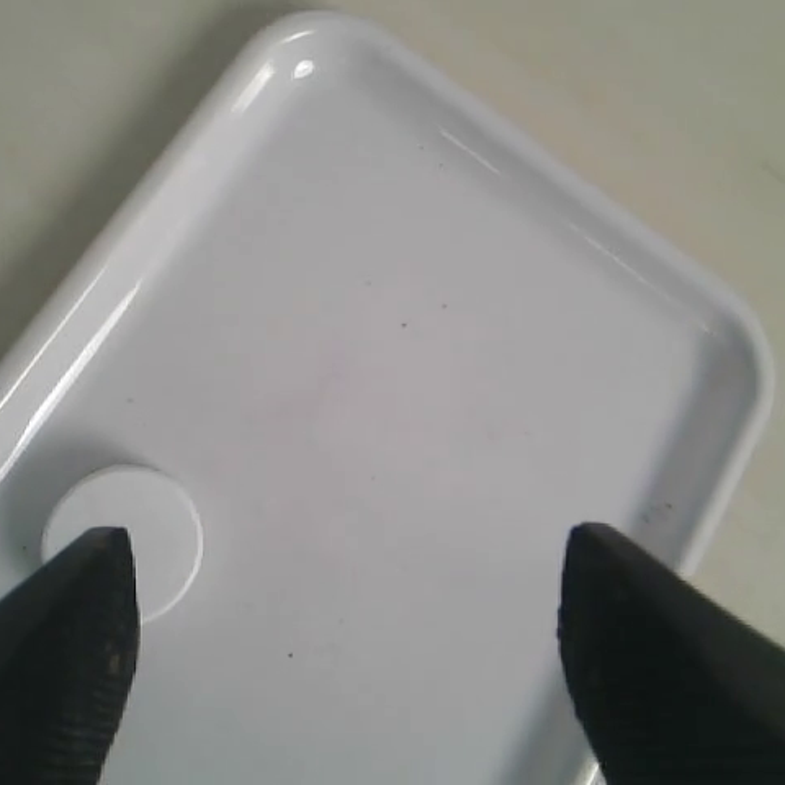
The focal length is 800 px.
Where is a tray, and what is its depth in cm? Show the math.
Position in the image: (401, 352)
Edges: (40, 318), (570, 715)
Apparent span = √((570 - 40)² + (715 - 318)²) = 662 px
Physical span ≈ 18.6 cm
Depth = focal length × physical span / apparent span = 800 × 18.6 / 662 = 22.5 cm
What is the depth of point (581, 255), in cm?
25.7
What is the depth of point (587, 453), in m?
0.25
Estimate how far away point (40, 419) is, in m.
0.21
